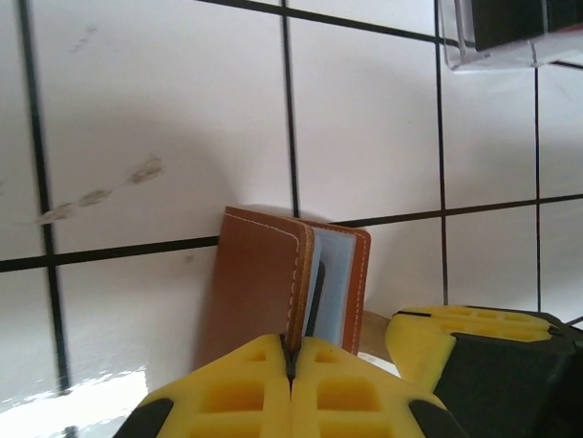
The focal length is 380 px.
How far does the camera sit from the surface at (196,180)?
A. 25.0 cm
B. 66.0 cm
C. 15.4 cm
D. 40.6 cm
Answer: C
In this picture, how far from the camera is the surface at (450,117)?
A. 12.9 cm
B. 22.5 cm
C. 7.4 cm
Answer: B
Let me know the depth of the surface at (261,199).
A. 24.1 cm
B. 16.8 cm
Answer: B
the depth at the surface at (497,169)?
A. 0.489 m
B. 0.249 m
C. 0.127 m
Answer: B
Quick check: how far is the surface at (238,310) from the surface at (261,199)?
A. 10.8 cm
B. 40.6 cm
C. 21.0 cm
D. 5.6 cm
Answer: D
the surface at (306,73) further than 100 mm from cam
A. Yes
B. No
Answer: A
